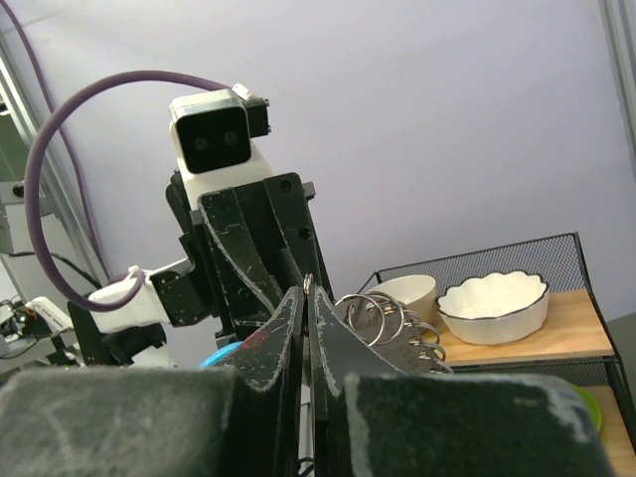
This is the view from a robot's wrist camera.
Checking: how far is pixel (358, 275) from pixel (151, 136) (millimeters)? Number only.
463
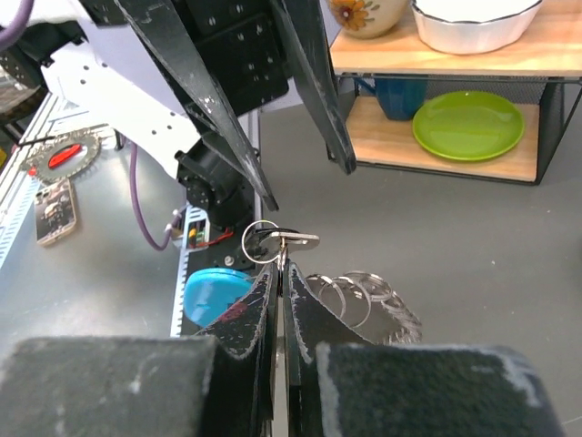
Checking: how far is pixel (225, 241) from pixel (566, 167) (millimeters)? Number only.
486
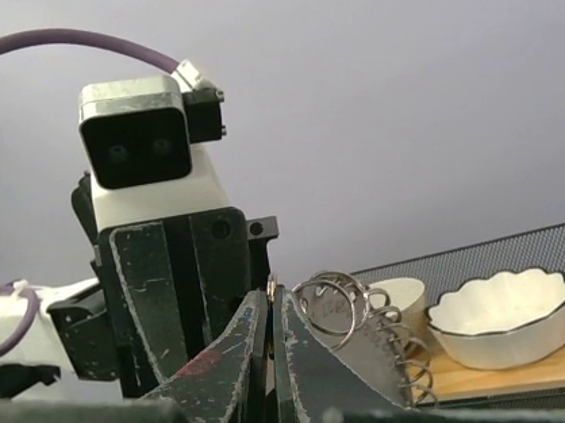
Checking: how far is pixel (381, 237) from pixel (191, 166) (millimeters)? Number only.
542
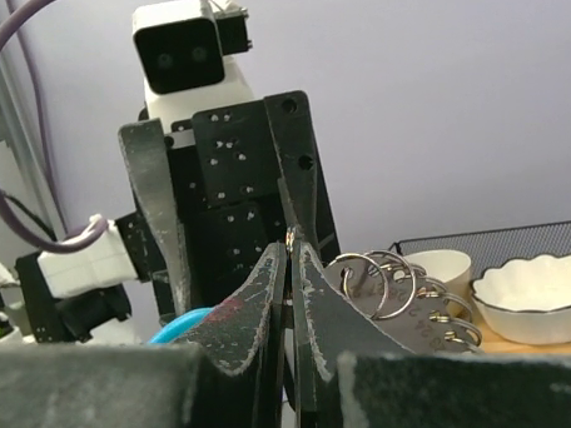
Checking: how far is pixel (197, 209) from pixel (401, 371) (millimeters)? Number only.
223
